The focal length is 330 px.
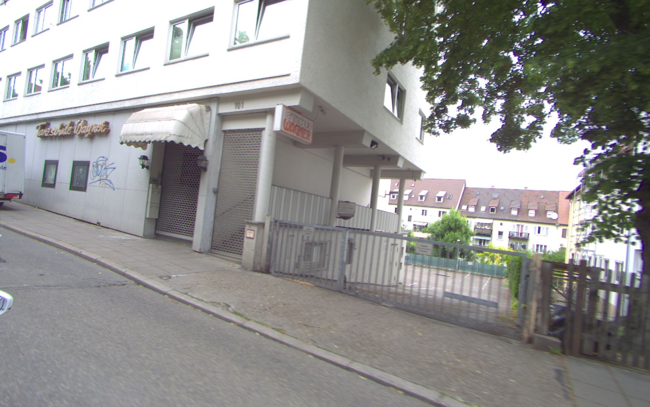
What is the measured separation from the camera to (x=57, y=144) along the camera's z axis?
1363cm

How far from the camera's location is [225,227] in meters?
9.28

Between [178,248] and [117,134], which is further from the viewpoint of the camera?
[117,134]

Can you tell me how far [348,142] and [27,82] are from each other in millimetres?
16299

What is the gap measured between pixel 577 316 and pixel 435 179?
69.1m

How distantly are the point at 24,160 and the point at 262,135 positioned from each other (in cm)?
1059

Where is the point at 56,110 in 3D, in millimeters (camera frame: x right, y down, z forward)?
(-11161, -4069, 13827)

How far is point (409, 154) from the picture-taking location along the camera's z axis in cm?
1404

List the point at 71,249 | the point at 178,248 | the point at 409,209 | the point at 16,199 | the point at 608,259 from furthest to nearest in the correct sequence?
the point at 409,209 > the point at 608,259 > the point at 16,199 > the point at 178,248 > the point at 71,249

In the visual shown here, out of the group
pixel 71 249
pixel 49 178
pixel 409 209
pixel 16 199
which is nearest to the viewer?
pixel 71 249

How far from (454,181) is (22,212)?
67.5m

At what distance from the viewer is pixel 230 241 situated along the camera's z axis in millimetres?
8718

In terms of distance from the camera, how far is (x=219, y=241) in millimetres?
9276

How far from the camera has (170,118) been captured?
8.31m

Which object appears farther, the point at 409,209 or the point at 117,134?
the point at 409,209

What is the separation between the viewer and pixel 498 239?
59.4 m

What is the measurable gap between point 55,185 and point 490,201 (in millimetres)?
65053

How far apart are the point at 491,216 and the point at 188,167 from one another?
6096cm

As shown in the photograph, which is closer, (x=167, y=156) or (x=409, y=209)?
(x=167, y=156)

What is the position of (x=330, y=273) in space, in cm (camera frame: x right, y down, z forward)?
(15, 193, 1098)

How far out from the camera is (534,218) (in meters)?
57.0

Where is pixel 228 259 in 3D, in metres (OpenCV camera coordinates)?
(-2.47, 1.13, 8.41)

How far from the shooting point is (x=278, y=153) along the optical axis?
1112cm
